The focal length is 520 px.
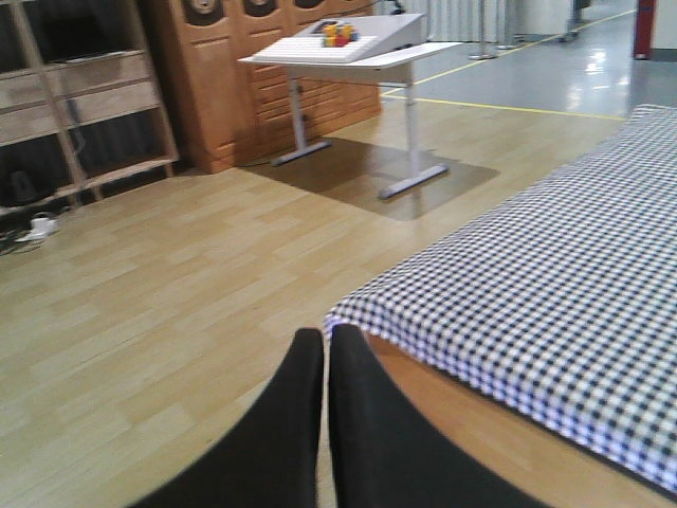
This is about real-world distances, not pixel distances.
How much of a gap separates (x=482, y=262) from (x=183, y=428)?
37.18 inches

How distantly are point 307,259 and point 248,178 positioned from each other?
1231 millimetres

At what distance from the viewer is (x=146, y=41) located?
3.200m

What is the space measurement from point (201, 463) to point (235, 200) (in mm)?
2949

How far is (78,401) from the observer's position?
159.5 centimetres

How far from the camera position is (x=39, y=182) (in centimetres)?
302.4

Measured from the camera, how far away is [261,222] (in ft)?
8.645

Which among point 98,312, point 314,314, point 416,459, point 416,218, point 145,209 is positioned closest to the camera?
point 416,459

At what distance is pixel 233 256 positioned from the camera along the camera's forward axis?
233.8 centimetres

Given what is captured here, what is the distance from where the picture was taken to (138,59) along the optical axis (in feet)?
10.206

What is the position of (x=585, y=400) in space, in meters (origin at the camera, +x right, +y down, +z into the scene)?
(0.350, 0.228, 0.719)

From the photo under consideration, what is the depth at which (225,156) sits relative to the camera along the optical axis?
11.371ft

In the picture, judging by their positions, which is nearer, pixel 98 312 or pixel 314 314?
pixel 314 314

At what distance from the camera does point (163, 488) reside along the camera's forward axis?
6.0 centimetres

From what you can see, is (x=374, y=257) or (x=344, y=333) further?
(x=374, y=257)

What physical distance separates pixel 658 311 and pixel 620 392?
0.185 meters

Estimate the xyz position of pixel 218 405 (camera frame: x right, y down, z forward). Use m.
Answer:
(-0.312, 0.492, 1.500)

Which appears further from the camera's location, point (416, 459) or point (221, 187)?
point (221, 187)

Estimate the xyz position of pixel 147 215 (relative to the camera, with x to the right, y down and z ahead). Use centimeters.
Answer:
(-100.3, -9.9, 292.3)

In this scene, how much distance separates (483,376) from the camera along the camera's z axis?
0.838 metres

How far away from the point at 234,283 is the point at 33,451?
0.893 m

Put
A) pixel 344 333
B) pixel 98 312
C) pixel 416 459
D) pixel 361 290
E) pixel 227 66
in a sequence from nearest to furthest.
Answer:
pixel 416 459
pixel 344 333
pixel 361 290
pixel 98 312
pixel 227 66

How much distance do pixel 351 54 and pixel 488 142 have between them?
1193mm
